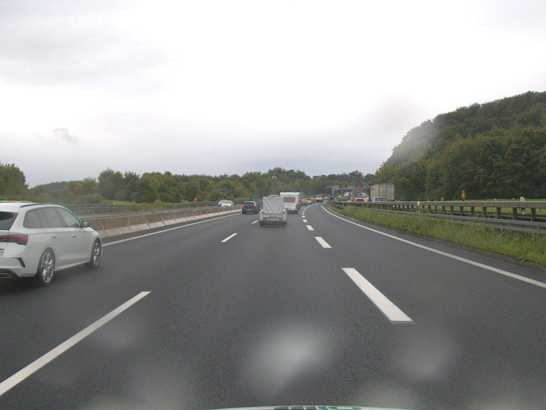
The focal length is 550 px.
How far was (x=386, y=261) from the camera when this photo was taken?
14569mm

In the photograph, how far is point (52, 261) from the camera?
33.5 feet

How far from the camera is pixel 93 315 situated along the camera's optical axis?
25.0 ft

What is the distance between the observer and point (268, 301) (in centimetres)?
859

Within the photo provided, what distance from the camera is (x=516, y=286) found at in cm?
1039

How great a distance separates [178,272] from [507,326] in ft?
23.5

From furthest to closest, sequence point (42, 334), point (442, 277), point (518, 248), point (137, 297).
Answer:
point (518, 248) → point (442, 277) → point (137, 297) → point (42, 334)

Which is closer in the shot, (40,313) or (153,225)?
(40,313)

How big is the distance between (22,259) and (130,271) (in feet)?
11.2

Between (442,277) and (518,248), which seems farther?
(518,248)

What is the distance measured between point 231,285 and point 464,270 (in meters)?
5.86

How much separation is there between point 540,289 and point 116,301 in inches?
293

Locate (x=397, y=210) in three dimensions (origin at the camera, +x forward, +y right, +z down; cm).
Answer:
(3360, 766, 34)

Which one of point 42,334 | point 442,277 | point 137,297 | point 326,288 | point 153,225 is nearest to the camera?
point 42,334

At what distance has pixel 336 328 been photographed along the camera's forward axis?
676cm

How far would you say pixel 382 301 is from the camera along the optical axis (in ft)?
28.2

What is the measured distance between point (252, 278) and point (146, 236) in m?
14.5

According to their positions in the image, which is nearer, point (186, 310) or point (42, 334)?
point (42, 334)

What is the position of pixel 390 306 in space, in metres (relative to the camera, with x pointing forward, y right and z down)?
(8.19, 1.75, 1.44)

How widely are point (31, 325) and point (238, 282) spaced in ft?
14.1

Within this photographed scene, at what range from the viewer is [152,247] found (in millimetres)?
18818

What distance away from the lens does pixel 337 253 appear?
55.6 ft

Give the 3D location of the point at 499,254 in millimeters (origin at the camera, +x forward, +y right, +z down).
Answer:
(16431, 6812, 1421)
